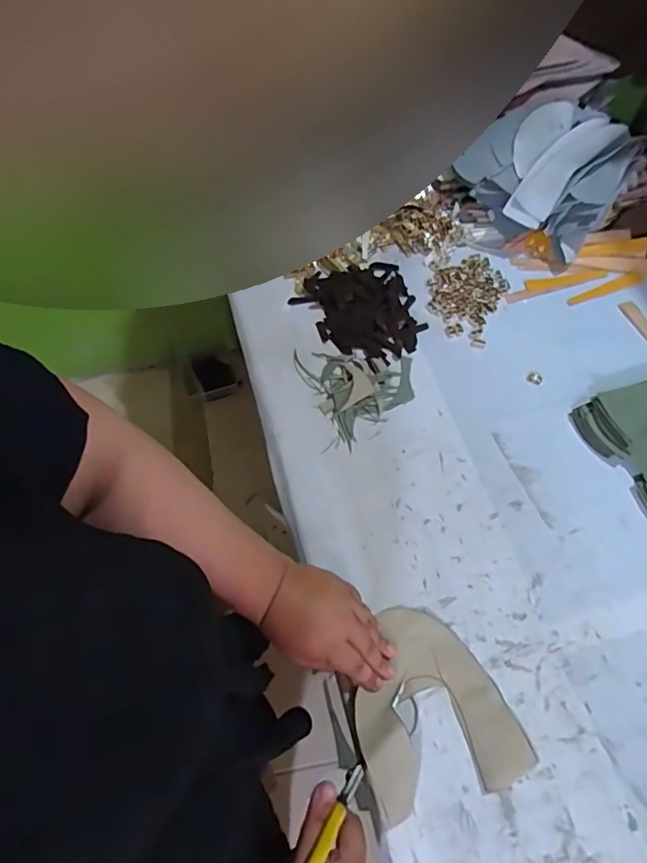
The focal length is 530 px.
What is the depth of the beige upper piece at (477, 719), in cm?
48.8
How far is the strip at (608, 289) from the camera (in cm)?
72.4
